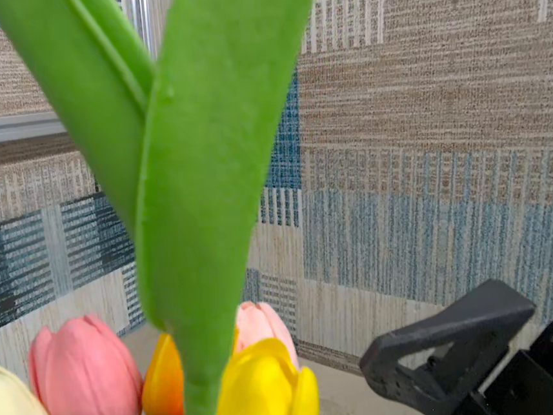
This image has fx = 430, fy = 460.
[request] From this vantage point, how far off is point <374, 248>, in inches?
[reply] 26.8 in
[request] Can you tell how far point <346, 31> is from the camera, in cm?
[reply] 61.9 cm
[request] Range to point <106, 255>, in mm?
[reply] 752 mm
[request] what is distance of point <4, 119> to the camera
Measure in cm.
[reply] 49.9 cm
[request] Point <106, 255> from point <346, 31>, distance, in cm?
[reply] 52.3 cm
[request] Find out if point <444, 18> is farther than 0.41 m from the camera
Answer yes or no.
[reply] Yes
